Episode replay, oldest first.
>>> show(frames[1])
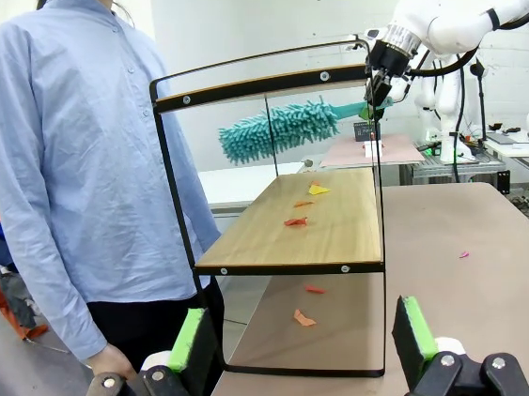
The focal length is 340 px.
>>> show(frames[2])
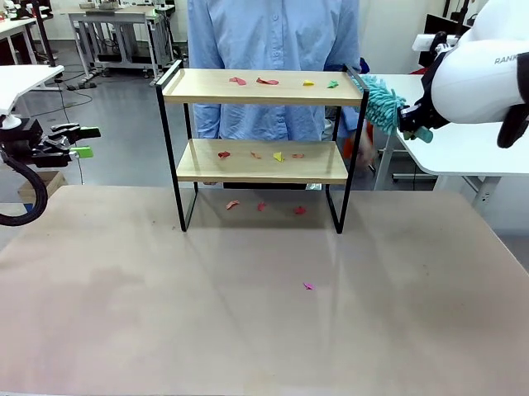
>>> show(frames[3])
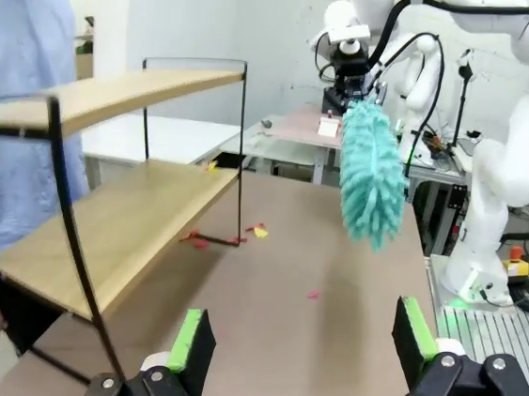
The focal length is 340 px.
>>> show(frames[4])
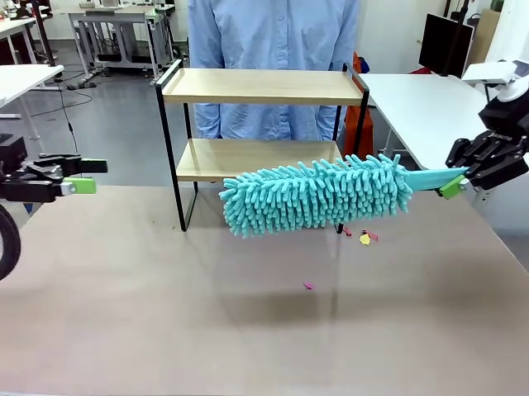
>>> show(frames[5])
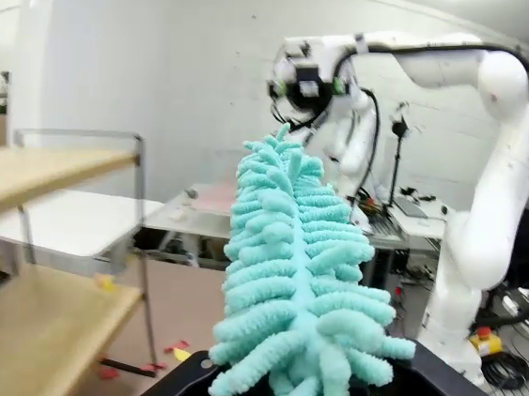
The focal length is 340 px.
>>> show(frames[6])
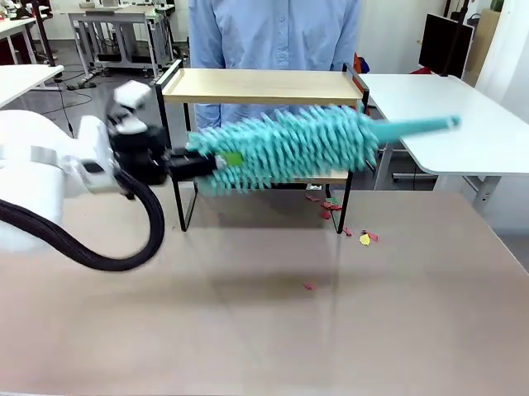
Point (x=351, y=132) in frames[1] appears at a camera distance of 3.26 m.
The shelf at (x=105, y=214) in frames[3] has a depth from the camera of 0.45 m.
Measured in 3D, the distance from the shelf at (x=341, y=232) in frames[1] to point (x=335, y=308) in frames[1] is 0.18 m.
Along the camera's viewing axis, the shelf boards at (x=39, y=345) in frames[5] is 0.28 m out.
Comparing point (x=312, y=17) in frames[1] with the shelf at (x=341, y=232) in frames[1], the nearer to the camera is the shelf at (x=341, y=232) in frames[1].
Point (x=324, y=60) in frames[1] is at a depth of 3.17 m.
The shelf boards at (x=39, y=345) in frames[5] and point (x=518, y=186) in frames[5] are 0.75 m apart.
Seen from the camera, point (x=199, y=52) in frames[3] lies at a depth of 2.55 m.
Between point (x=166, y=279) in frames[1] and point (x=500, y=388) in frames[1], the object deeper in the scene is point (x=166, y=279) in frames[1].
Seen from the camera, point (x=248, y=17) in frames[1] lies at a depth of 3.20 m.
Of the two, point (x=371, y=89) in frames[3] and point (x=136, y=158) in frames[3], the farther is point (x=136, y=158) in frames[3].
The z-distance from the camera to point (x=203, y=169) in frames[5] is 3.24 m.
